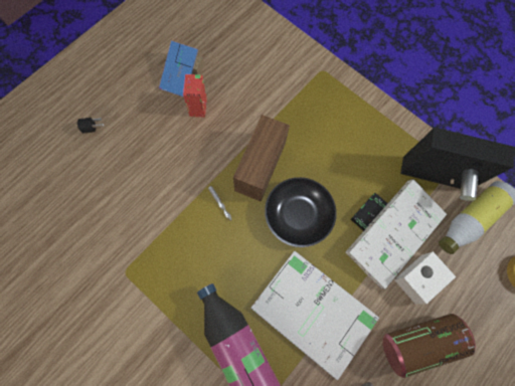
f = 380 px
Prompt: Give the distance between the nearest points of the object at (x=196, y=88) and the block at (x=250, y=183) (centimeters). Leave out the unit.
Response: 11.2

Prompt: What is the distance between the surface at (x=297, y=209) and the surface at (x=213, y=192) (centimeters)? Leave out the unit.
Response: 15.4

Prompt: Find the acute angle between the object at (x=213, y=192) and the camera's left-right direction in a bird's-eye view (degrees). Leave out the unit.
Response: 57

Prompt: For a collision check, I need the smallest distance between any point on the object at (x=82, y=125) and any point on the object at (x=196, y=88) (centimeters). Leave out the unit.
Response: 16.0

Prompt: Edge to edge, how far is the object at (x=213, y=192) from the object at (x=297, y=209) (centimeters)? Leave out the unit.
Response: 6.2

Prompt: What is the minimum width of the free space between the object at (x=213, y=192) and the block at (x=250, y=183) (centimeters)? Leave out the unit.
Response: 3.0

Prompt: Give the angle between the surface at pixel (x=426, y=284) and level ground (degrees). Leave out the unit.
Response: 1

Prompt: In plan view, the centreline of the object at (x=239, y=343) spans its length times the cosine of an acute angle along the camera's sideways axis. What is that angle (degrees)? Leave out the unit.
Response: 60

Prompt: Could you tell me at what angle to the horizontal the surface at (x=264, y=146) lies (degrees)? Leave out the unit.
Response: 0

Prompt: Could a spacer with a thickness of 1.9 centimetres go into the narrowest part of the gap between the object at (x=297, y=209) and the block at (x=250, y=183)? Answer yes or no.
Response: no

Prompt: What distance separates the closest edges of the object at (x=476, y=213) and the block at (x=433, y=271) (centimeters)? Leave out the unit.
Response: 3.1

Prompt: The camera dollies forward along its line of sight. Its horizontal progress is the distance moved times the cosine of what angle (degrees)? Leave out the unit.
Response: 73

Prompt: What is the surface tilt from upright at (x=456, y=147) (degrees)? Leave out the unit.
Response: 89

